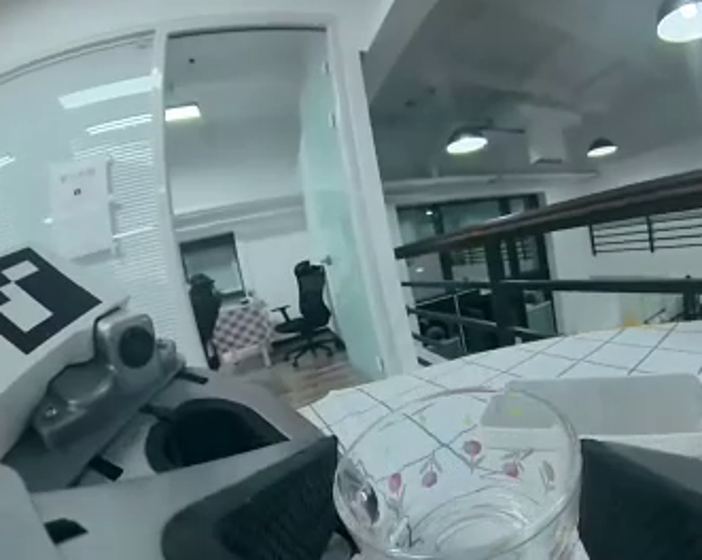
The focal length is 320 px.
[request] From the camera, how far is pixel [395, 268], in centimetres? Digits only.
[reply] 170.3
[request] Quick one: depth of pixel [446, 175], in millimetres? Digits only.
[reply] 4556
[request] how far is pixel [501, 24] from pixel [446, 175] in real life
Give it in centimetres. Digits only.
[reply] 231.6
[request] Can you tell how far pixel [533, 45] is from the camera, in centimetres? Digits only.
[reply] 268.8
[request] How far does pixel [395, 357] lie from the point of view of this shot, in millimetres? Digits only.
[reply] 1720
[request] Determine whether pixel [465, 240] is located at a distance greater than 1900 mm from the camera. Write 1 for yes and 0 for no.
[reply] 0
